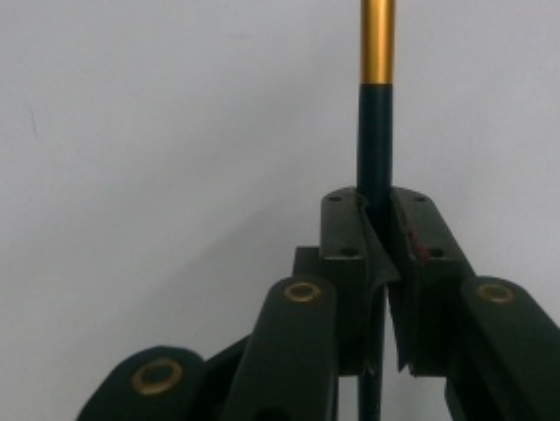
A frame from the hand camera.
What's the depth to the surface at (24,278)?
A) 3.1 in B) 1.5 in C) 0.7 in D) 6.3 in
D

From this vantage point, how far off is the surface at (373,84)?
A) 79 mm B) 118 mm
A

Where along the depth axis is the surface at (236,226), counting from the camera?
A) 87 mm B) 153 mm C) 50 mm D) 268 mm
B

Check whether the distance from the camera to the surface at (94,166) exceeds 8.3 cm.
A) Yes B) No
A

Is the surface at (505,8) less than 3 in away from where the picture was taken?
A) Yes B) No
B

